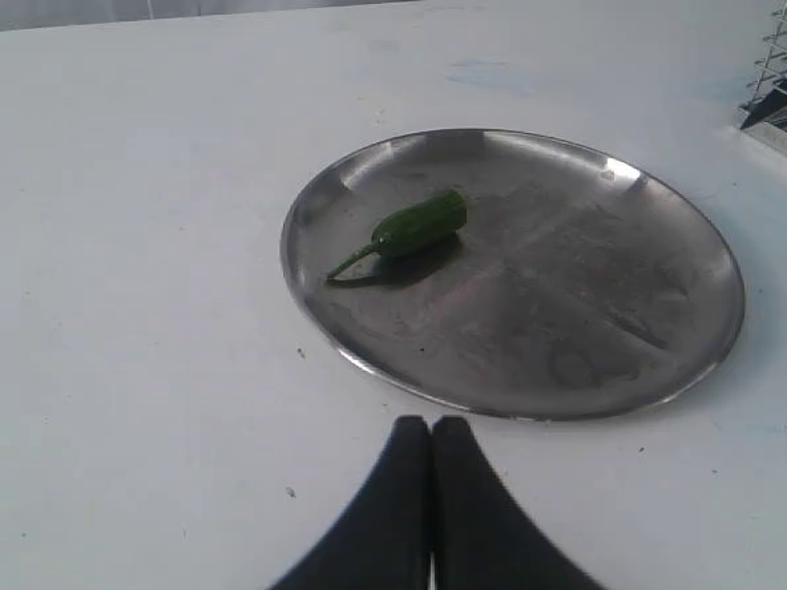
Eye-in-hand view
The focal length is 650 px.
Would the centre of the photo get closer to the plate at column 597, row 334 if the plate at column 597, row 334 were nudged slightly leftward? Answer: yes
If you had to point to where the plate at column 597, row 334 is, would you point right or left of centre? Answer: right
